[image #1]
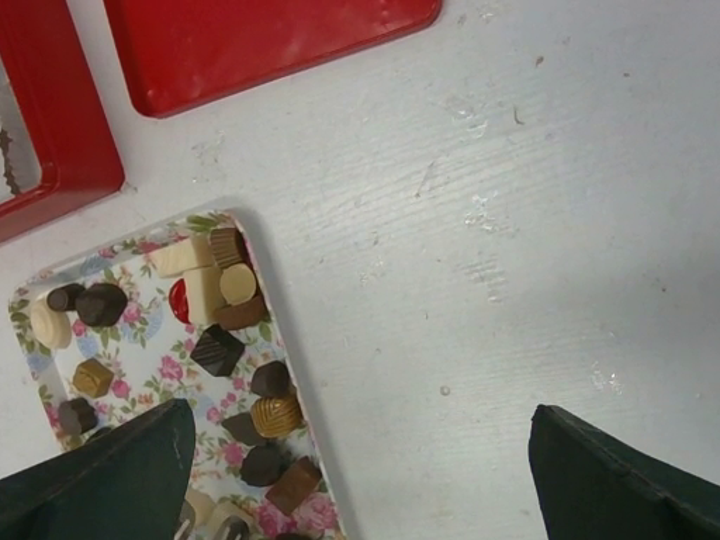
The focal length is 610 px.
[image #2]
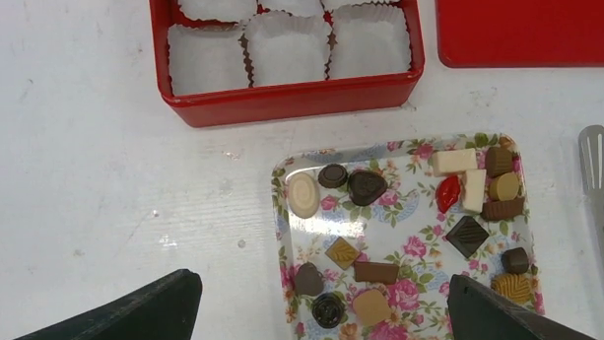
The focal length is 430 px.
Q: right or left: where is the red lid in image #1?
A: Left
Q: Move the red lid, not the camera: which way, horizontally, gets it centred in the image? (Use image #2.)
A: Left
